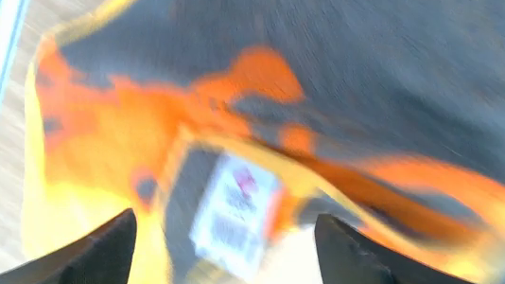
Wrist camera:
### How far does the small white label lie from the point of view of this shot? (in cm) Just the number.
18.9

### Edge to edge, how wide is the small white label? (in cm) Just the number.
3.4

